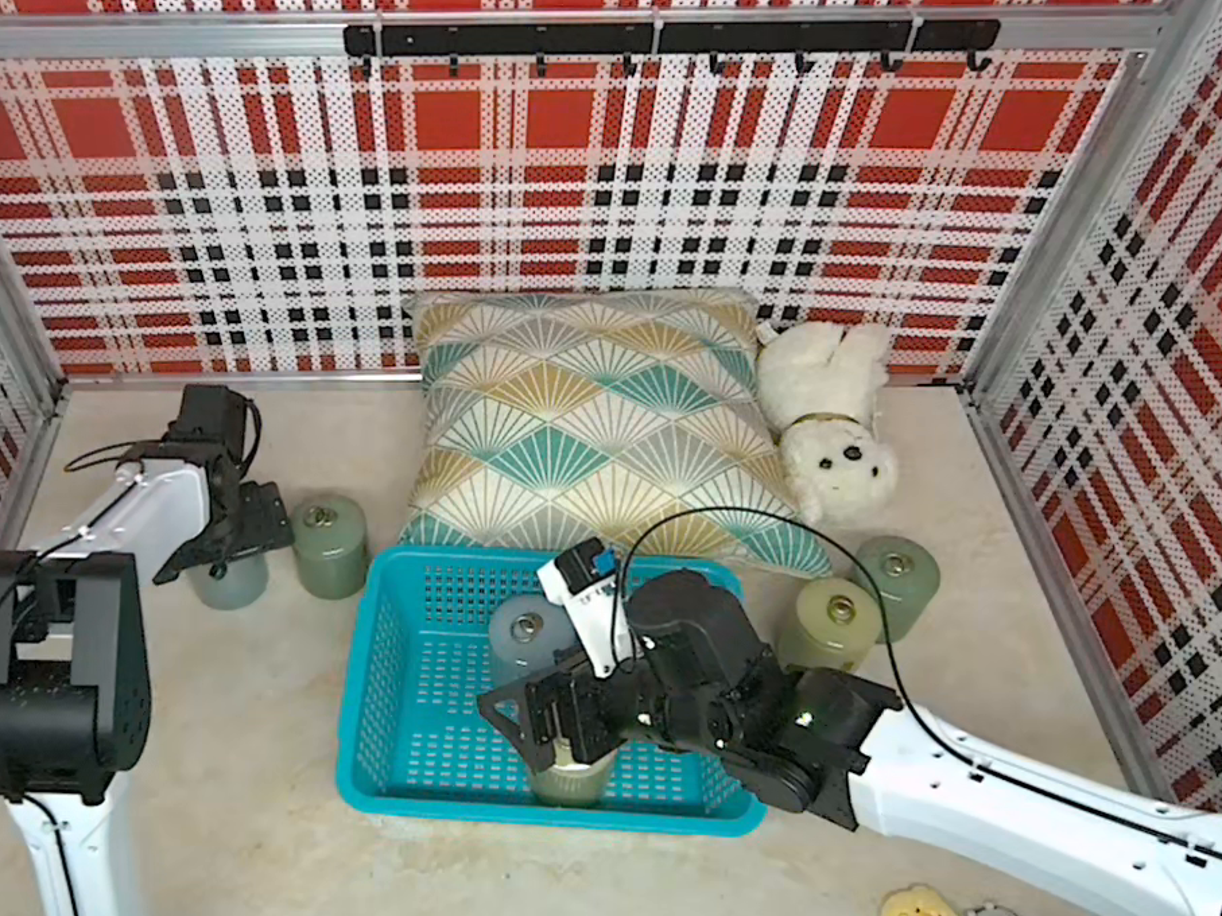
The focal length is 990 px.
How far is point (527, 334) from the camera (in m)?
1.055
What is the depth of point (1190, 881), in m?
0.441
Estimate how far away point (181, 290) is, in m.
1.198
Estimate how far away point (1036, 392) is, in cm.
118.0
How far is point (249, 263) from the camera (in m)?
1.166
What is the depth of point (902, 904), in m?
0.822
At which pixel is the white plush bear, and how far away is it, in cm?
(822, 389), 110.3 cm
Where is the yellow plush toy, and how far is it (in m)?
(918, 913), 0.811 m
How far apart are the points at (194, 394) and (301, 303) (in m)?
0.402
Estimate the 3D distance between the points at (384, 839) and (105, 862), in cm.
33.8
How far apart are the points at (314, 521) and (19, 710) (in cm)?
45.0
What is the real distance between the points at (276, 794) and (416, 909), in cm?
16.5
